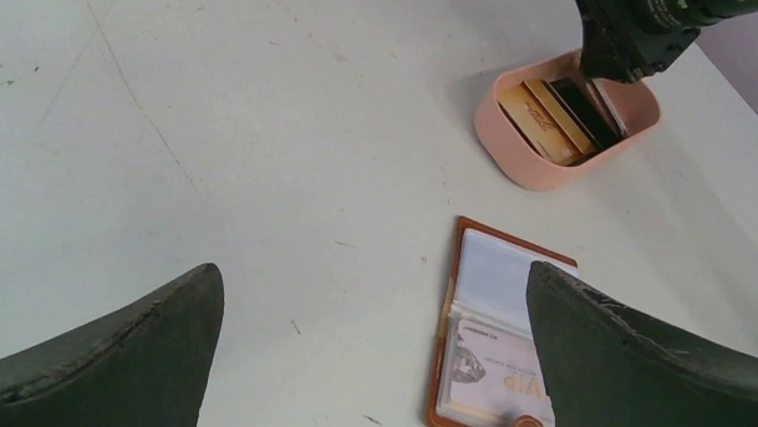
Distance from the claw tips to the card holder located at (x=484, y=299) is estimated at 234mm.
